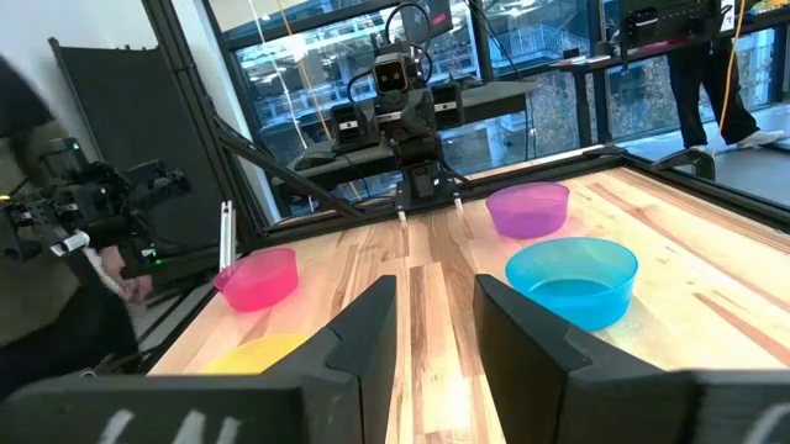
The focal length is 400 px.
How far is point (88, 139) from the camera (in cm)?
268.1
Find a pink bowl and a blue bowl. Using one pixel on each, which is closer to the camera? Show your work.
Pink bowl: pixel (242, 287), depth ≈ 54.8 cm
Blue bowl: pixel (574, 271), depth ≈ 43.4 cm
Comparison: 43.4 < 54.8
Answer: blue bowl
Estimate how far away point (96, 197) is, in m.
0.730
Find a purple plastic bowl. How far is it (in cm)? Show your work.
Location: (541, 215)
Edge pixels: (489, 210), (567, 210)
Size in pixels = 567 − 489 = 78 px
Actual size ≈ 10.7 cm
Distance = focal length × actual size / size in pixels = 400 × 10.7 / 78 = 54.9 cm
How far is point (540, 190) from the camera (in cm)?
61.0
